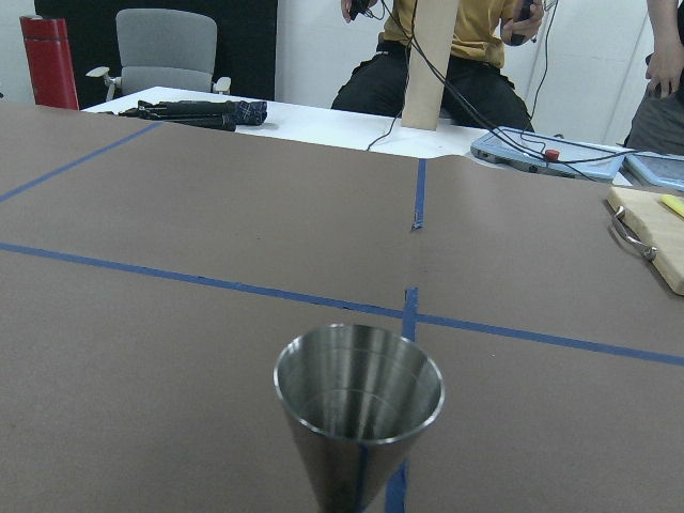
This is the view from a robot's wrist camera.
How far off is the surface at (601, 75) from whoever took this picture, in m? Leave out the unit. 2.34
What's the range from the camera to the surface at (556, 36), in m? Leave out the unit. 2.29
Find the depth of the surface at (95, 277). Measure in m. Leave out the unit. 0.38
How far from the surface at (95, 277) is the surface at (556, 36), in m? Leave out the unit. 2.47
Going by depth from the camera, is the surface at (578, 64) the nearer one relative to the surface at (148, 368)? nope
